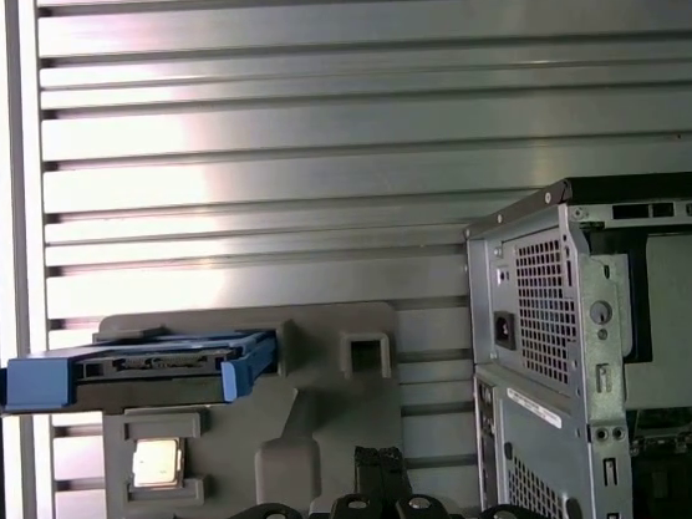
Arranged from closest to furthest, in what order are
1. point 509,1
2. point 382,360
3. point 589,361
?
point 589,361 < point 382,360 < point 509,1

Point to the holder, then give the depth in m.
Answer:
(325, 405), 0.358 m

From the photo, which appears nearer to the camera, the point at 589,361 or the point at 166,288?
the point at 589,361

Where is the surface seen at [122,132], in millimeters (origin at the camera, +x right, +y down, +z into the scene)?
(-169, -96, 375)

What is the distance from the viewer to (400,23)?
0.381 m

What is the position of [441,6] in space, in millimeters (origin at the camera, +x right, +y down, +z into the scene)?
(73, -195, 382)

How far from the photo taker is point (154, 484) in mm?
339

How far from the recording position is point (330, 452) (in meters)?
0.355

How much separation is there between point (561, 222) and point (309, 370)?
21.5cm

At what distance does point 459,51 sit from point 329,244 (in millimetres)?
180

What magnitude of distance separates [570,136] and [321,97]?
0.194 meters

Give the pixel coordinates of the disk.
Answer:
(138, 374)

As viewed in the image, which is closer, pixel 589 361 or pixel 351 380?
pixel 589 361

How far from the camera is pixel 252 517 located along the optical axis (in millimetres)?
103

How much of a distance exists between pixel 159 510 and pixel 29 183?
261mm

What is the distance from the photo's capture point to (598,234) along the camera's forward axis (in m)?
0.204

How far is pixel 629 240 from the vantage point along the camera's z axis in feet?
0.670

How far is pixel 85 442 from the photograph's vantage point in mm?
359

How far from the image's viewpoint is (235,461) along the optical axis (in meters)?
0.353
